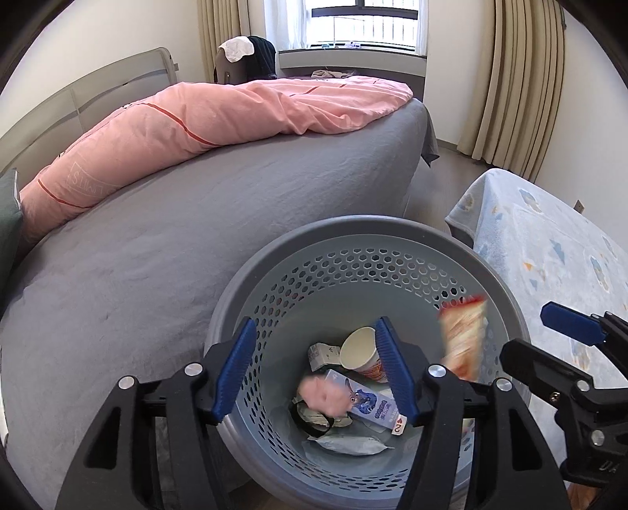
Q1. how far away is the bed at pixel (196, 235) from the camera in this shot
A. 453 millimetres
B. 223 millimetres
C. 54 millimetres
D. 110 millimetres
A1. B. 223 millimetres

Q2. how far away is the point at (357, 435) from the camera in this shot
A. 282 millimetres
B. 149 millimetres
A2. A. 282 millimetres

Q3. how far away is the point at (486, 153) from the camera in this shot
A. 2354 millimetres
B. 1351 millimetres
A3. B. 1351 millimetres

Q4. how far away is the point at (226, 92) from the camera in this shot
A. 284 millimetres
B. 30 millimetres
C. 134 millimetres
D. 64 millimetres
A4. A. 284 millimetres

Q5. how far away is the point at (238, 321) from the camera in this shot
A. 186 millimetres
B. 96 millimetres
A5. A. 186 millimetres

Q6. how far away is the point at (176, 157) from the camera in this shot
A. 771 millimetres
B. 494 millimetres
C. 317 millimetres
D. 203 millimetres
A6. C. 317 millimetres

